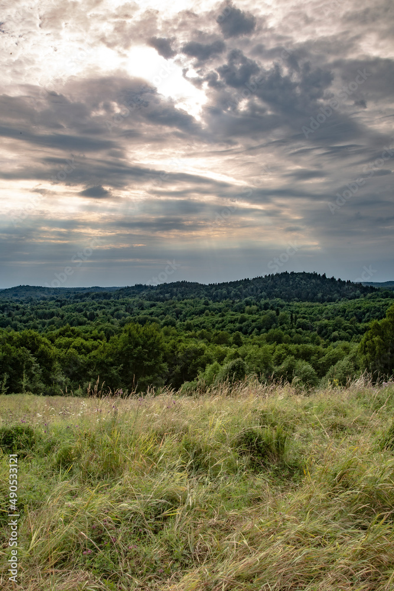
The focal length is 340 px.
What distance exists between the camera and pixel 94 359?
44.7 meters

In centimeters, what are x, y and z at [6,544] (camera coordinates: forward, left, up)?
(288, 159, -208)

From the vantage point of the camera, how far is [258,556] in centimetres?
262

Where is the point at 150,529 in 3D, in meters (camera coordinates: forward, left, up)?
(3.06, 0.41, -2.08)

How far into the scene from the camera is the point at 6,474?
12.0 ft

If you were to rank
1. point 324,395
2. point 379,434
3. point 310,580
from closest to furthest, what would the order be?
point 310,580
point 379,434
point 324,395

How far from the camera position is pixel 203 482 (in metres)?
3.80

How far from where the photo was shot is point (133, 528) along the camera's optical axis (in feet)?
9.84

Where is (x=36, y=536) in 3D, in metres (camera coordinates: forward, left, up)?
(2.91, 1.35, -2.04)

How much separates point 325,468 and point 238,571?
1.58m

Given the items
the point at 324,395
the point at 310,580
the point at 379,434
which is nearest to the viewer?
the point at 310,580

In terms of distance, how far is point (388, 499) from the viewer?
3.27 m

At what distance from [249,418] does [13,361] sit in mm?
38048

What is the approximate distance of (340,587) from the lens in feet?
7.98

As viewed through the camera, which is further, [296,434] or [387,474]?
[296,434]

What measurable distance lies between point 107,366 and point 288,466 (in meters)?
40.8

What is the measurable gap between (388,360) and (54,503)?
26.6m

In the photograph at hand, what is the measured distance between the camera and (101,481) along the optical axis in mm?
3637

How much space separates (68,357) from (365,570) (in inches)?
1875

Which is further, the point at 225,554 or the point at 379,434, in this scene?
the point at 379,434

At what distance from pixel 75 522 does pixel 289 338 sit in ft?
244

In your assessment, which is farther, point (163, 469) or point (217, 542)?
point (163, 469)

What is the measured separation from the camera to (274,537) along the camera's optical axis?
9.30 ft
